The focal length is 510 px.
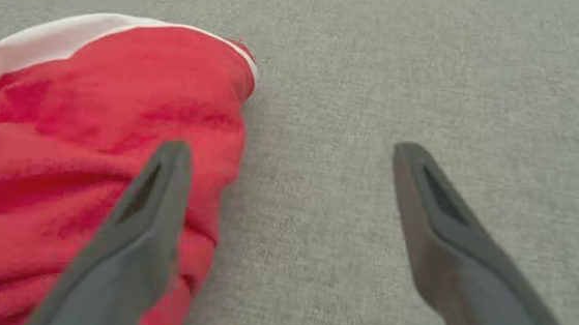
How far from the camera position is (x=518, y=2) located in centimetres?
30.5

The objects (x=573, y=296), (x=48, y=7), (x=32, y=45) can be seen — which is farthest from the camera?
(x=48, y=7)

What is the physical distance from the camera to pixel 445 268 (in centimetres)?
8.2

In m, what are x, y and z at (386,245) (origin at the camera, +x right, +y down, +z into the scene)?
(0.034, 0.029, 0.183)

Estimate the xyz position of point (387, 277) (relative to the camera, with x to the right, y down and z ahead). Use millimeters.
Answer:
(33, 38, 175)

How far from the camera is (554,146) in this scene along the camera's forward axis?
0.215 m

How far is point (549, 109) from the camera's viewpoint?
232mm

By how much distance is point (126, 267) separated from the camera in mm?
78

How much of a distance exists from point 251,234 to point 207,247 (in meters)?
0.028

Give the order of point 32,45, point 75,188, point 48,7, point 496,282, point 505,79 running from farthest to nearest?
point 48,7, point 505,79, point 32,45, point 75,188, point 496,282

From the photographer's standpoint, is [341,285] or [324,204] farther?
[324,204]

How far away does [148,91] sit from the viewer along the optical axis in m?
0.173

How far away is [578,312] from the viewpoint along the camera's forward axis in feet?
0.551

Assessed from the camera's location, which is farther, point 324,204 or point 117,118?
point 324,204

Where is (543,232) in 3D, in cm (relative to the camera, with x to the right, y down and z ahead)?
(9.1, 2.5, 18.7)

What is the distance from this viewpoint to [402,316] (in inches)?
6.56

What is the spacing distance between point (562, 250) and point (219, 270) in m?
0.119

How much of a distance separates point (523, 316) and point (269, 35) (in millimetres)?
225

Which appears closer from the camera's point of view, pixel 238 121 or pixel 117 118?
pixel 117 118

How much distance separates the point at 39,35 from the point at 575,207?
8.48 inches

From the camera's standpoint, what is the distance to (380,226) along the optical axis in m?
0.188

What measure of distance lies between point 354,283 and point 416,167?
84 millimetres
